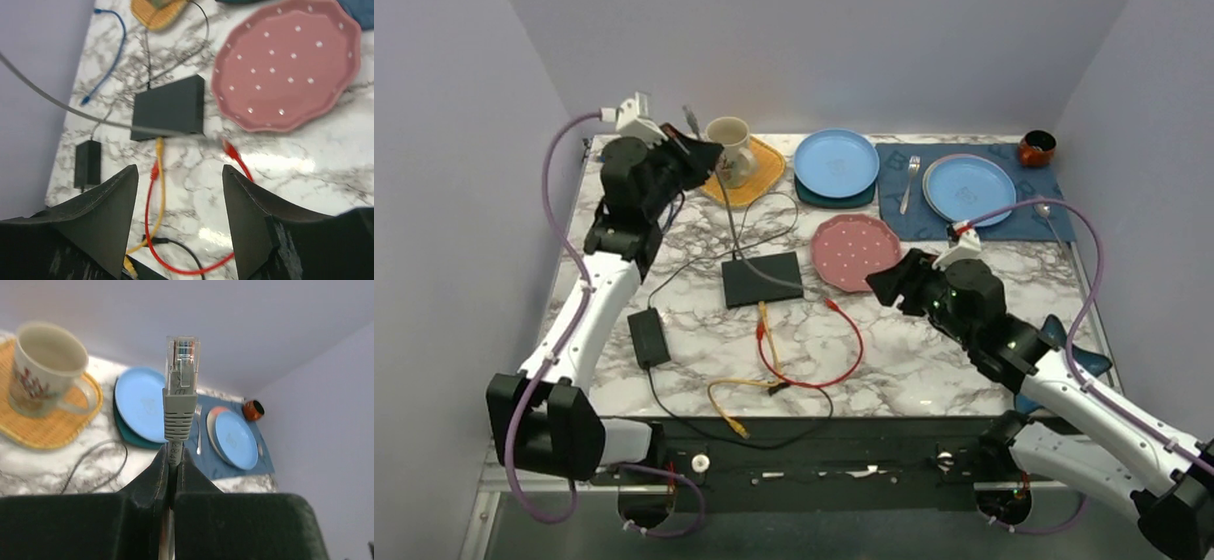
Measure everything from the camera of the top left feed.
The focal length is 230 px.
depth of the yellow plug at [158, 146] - 0.417 m.
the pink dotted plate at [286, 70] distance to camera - 0.312 m.
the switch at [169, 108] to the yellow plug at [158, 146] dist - 0.071 m.
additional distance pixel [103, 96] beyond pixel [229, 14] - 0.193 m.
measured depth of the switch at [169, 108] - 0.408 m.
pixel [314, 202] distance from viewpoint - 0.269 m.
